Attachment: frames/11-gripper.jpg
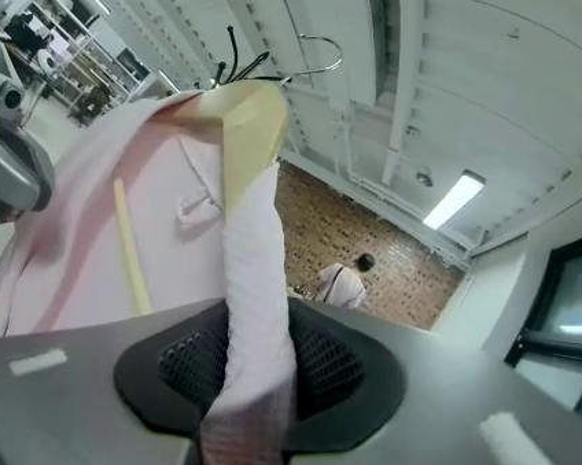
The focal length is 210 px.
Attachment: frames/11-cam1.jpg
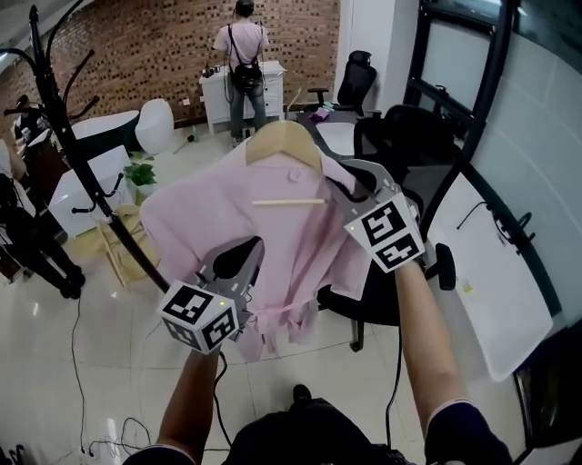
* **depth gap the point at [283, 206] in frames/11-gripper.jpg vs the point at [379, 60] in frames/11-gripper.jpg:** 8.1ft
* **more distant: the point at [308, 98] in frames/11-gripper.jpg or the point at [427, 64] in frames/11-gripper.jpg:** the point at [308, 98] in frames/11-gripper.jpg
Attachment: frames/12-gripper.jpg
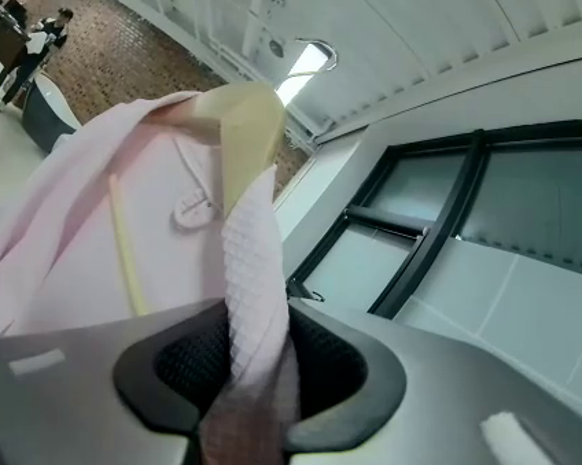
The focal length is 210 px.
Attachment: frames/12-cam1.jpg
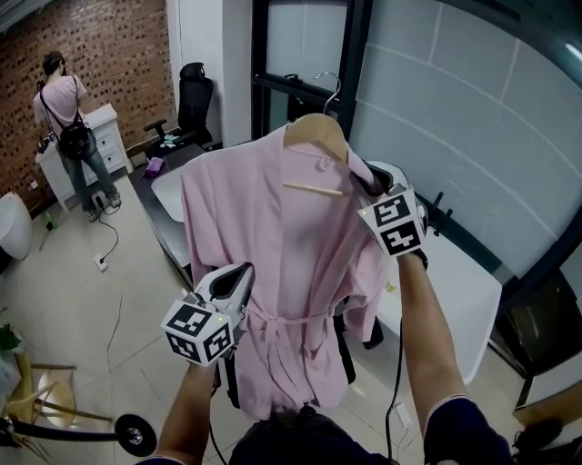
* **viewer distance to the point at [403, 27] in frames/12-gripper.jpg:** 3.2ft
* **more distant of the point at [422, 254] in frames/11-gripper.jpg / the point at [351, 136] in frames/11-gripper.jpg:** the point at [422, 254] in frames/11-gripper.jpg
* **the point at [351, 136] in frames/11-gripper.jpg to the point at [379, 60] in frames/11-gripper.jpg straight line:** 3.6ft
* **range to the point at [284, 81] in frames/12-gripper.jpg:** 5.8ft
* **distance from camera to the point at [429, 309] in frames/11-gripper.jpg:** 8.6ft
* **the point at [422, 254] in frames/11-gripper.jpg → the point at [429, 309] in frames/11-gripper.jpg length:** 2.5ft
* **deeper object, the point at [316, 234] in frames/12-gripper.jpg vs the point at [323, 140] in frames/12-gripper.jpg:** the point at [323, 140] in frames/12-gripper.jpg
